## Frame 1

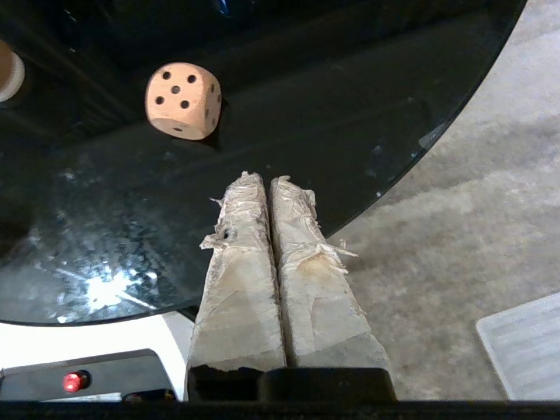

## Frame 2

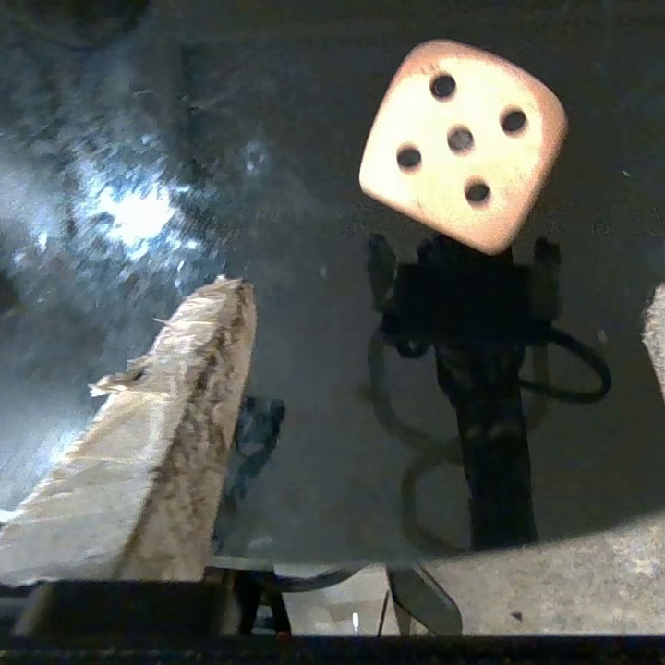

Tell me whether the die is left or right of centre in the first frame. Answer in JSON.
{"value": "left"}
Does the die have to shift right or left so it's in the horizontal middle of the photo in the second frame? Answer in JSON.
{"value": "left"}
